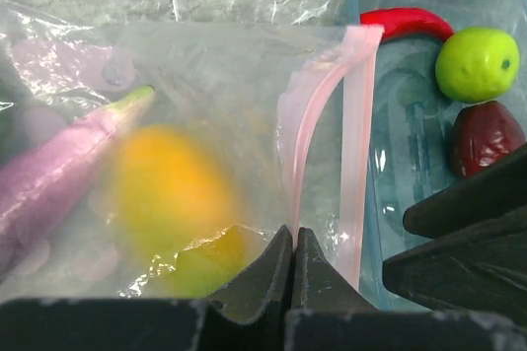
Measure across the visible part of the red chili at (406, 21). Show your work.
Real size: about 2.7 cm
Opposite edges: (406, 7), (407, 35)
Size in pixels = sqrt((407 - 406)^2 + (35 - 7)^2) = 28 px
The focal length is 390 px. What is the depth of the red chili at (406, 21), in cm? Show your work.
Distance from the camera = focal length * real size / size in pixels = 390 * 2.7 / 28 = 37.6 cm
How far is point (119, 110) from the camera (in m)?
0.270
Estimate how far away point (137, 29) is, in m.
0.282
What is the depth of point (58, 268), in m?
0.247
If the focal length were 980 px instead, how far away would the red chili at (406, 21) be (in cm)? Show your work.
Distance from the camera = focal length * real size / size in pixels = 980 * 2.7 / 28 = 94.5 cm
